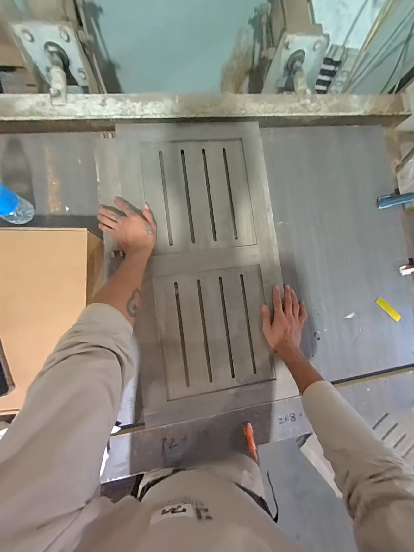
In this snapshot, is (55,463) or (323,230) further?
(323,230)

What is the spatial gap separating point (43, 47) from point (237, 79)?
2.455ft

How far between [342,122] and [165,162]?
1.792ft

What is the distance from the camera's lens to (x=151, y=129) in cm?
52.4

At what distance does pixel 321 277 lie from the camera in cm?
55.8

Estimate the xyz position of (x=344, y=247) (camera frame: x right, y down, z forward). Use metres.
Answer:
(0.405, -0.084, 0.579)

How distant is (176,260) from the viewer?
509 millimetres

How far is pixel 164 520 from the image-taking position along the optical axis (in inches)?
6.82

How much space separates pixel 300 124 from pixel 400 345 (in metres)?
0.711

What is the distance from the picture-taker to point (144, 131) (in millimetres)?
520

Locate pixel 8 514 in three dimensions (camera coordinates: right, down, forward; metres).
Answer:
(-0.126, 0.152, 0.126)

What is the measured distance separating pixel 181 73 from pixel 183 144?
0.631 m

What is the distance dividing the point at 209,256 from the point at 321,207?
0.363m

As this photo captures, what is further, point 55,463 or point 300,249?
point 300,249

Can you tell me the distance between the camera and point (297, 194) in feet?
1.854

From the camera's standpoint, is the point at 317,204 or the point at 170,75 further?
the point at 170,75

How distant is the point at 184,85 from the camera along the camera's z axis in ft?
2.951

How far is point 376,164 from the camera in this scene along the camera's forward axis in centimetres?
61.7

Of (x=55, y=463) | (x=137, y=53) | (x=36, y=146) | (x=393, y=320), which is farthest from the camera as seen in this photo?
(x=137, y=53)

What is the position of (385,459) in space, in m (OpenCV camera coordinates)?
(0.237, 0.244, 0.262)

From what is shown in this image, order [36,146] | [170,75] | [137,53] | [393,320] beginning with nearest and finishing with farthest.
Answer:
1. [36,146]
2. [393,320]
3. [137,53]
4. [170,75]

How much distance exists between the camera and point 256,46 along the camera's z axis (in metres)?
0.778

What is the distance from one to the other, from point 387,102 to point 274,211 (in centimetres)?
52.0
